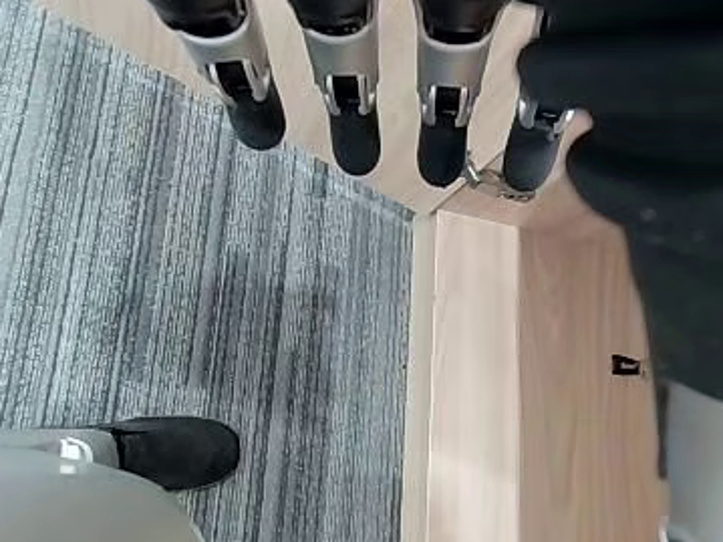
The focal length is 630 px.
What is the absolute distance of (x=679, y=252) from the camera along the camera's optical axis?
0.06 meters

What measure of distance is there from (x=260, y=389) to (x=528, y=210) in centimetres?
32.4

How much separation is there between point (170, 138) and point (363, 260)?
232 millimetres

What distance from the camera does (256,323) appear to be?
64.0cm

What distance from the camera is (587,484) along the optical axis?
0.63 m

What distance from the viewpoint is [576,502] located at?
62.5 centimetres

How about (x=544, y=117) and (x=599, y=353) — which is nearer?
(x=544, y=117)

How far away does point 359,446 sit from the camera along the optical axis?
0.64m

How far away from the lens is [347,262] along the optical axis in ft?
2.27

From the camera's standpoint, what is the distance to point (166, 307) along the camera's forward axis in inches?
24.22

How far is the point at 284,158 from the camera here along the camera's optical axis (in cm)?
69.9

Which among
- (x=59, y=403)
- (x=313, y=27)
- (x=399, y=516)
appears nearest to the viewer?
(x=313, y=27)

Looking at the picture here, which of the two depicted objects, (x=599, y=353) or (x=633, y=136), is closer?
(x=633, y=136)

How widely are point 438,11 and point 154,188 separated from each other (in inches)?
21.77

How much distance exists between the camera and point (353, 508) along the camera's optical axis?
24.42 inches

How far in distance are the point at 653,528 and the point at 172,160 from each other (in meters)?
0.64

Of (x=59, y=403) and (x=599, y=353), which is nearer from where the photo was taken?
(x=59, y=403)

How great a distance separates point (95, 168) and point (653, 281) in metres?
0.64

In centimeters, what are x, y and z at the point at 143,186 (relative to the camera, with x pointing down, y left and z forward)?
(-8.2, 21.2, 64.1)

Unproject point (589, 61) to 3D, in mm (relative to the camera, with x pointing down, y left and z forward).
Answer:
(-20, -22, 62)

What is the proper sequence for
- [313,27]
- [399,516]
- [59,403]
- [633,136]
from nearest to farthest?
1. [633,136]
2. [313,27]
3. [59,403]
4. [399,516]

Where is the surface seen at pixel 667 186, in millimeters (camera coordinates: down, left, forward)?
(-8, -30, 61)

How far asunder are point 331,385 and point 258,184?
22.6cm
